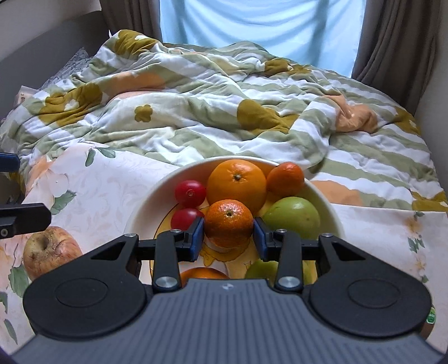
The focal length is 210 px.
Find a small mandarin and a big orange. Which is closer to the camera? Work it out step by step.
Small mandarin: pixel (228, 222), depth ≈ 12.3 cm
Big orange: pixel (236, 182), depth ≈ 17.9 cm
Depths: 12.3 < 17.9
Answer: small mandarin
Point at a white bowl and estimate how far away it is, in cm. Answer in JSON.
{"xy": [145, 208], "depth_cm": 18.7}
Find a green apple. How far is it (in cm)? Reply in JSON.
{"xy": [292, 217], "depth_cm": 15.5}
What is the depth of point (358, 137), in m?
0.591
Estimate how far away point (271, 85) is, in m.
0.781
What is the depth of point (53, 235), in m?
0.138
